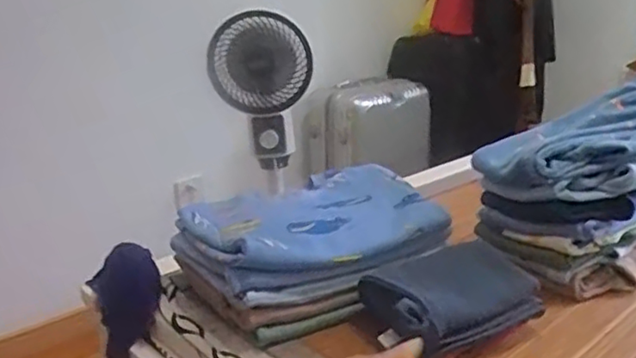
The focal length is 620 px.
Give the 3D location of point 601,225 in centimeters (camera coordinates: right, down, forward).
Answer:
(39.5, 6.4, 85.6)

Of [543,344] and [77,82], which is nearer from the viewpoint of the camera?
[543,344]

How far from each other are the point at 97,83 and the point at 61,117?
99 millimetres

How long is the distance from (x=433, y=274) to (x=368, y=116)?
1033mm

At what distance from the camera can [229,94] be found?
1.240 m

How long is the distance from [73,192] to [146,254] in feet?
1.294

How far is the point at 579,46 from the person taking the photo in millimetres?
1982

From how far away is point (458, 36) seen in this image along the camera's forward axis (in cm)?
202.3

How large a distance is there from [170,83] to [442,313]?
2.067 feet

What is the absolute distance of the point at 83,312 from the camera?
152.7cm

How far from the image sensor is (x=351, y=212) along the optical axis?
93.0 centimetres

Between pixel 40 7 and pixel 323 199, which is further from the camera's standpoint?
pixel 323 199

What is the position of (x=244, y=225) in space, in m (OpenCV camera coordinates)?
(-0.097, 0.061, 0.846)

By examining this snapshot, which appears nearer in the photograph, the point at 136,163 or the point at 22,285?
the point at 136,163

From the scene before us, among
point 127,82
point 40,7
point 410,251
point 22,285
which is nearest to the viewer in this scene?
point 40,7

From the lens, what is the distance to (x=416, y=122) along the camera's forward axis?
194.4cm

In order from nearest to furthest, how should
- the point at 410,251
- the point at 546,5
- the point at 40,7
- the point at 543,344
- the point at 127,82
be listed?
the point at 40,7 < the point at 543,344 < the point at 410,251 < the point at 127,82 < the point at 546,5

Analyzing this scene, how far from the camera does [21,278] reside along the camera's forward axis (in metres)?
1.419

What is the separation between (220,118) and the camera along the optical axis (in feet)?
4.179

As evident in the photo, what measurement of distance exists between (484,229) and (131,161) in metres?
0.701

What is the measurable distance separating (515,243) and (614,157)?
0.190m

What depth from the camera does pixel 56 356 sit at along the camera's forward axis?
1.510 meters

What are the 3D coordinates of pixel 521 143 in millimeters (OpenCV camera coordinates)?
(312, -55, 943)
